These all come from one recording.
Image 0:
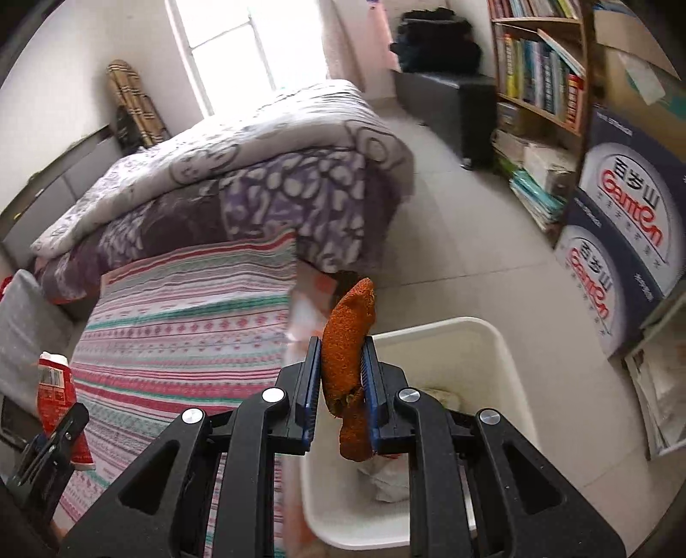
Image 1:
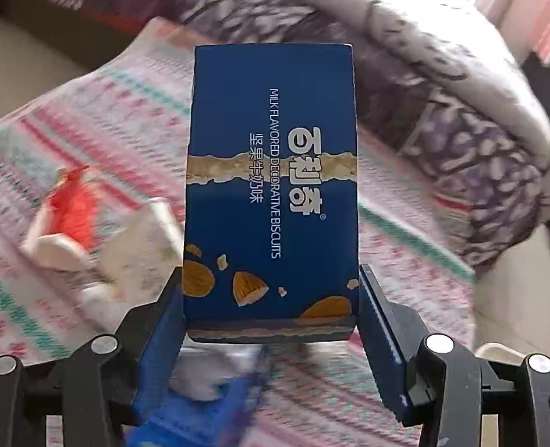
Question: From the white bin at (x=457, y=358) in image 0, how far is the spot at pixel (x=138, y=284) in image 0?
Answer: approximately 62.5 centimeters

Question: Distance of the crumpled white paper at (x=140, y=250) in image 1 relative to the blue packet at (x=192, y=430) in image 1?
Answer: approximately 14.9 centimeters

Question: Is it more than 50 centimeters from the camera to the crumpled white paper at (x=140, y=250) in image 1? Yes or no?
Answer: no

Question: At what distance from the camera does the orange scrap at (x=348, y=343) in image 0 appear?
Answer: approximately 10.9 centimeters

